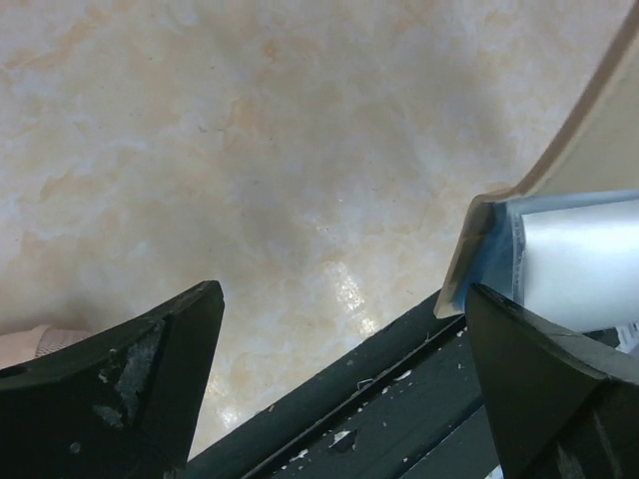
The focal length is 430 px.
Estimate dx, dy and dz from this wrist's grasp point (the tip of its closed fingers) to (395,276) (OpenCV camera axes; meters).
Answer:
(0.050, 0.009, 0.171)

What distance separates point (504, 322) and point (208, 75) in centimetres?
23.8

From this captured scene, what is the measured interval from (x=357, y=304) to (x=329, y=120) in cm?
13.2

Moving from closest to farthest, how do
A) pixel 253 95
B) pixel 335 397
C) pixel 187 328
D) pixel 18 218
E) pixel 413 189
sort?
pixel 187 328 < pixel 18 218 < pixel 253 95 < pixel 335 397 < pixel 413 189

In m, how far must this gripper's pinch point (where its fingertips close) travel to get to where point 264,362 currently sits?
0.15

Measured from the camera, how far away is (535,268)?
4.62 inches

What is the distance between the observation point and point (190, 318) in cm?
12.1

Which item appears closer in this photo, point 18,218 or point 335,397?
point 18,218

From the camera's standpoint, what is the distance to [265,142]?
0.29 metres

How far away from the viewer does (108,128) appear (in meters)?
0.25

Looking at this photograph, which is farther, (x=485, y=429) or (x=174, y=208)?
(x=485, y=429)

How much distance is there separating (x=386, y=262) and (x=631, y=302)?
0.20 metres

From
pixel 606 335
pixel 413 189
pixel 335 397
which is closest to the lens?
pixel 335 397

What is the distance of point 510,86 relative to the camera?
1.193 feet

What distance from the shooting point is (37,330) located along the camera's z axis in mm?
217

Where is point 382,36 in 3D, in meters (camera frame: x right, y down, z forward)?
(0.048, -0.152, 0.319)

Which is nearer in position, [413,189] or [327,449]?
[327,449]

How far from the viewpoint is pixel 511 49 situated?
365 millimetres

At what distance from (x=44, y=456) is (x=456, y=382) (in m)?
0.32

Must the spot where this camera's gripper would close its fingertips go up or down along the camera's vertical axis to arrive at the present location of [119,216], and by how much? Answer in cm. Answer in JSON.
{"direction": "up", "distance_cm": 3.3}

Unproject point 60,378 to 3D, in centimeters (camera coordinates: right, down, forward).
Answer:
(-4.1, 2.2, 7.0)

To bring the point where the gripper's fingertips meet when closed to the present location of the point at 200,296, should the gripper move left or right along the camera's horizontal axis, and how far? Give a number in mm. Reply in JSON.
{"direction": "left", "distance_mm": 43}

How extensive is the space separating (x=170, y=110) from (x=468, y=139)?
0.23m

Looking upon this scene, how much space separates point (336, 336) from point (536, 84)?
285 mm

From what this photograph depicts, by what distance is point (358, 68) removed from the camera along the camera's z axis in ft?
1.02

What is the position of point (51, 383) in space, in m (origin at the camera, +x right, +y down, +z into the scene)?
(-0.041, 0.022, 0.067)

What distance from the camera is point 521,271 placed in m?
0.12
